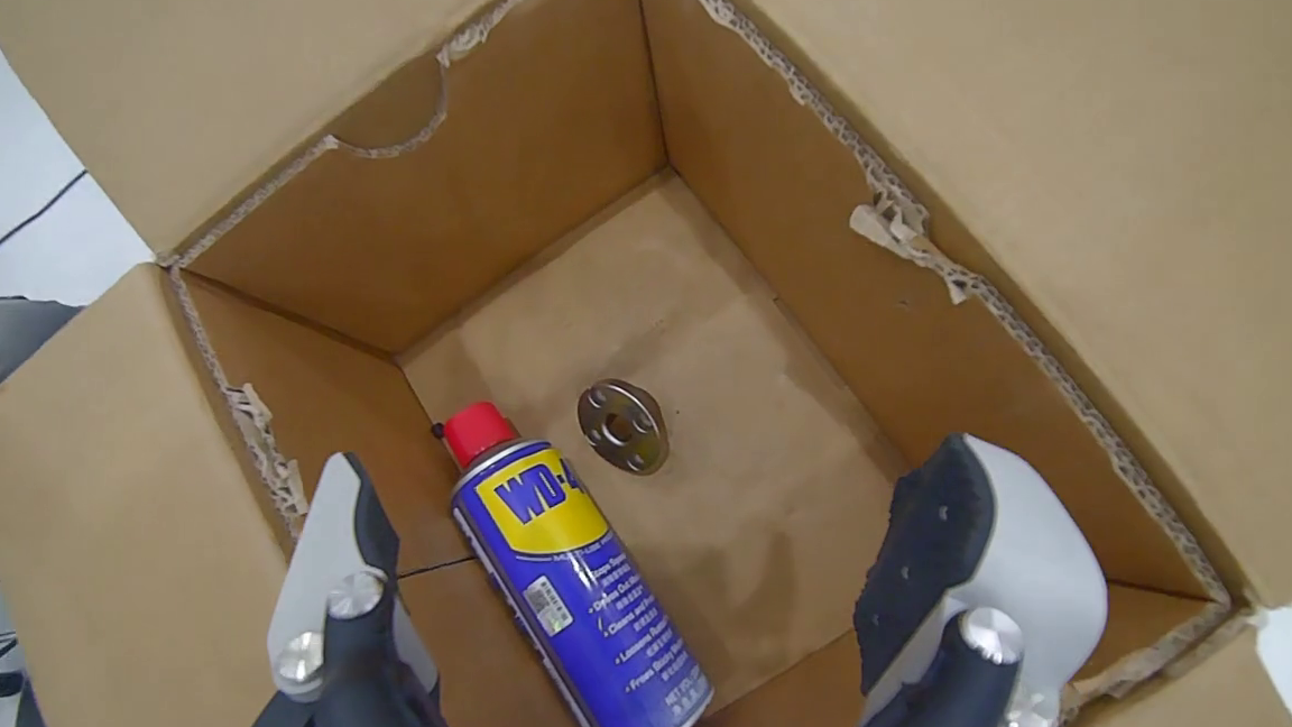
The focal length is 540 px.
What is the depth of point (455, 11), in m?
0.190
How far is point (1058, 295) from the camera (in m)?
0.145
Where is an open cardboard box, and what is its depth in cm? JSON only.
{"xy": [953, 82], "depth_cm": 15.2}
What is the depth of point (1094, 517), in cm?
17.0
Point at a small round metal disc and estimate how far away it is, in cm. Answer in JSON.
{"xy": [619, 425], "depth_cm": 29.7}
